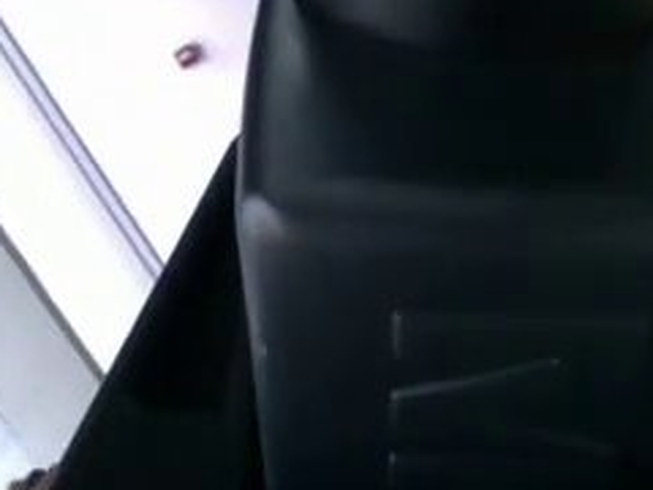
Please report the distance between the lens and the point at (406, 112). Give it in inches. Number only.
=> 2.4
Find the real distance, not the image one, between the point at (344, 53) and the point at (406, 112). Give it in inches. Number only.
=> 0.3
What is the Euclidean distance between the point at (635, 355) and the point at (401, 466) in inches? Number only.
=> 0.8
